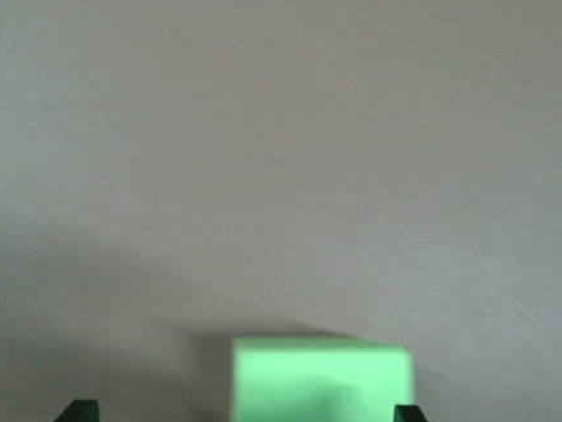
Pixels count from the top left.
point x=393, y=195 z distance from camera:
235 millimeters
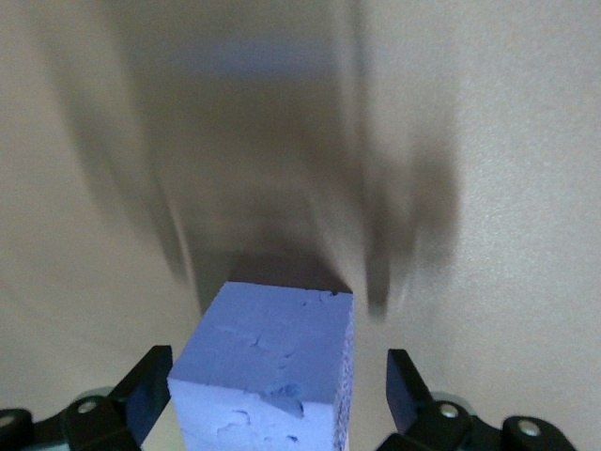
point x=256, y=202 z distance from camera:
152 millimeters
